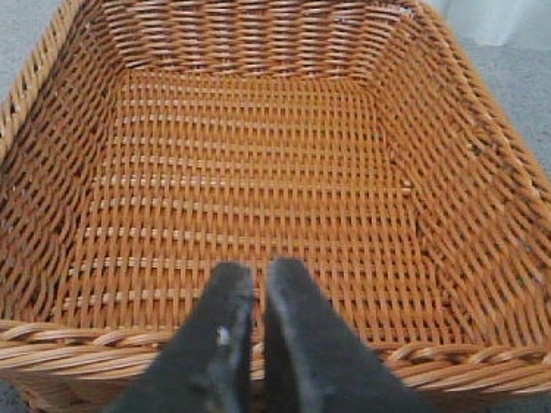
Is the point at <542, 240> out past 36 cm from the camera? No
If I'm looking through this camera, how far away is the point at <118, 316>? 30.1 cm
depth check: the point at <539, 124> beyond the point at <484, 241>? Yes
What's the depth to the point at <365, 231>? 35.9 cm
